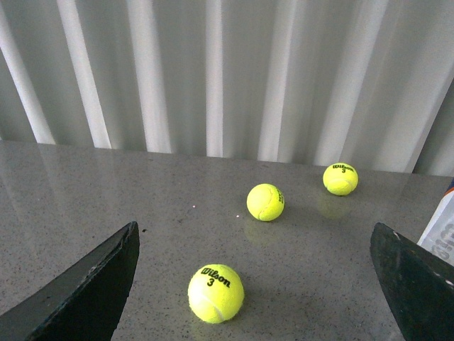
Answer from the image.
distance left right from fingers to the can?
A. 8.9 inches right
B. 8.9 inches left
A
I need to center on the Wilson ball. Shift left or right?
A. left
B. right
A
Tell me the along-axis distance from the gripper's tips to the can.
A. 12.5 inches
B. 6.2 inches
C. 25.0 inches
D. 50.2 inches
B
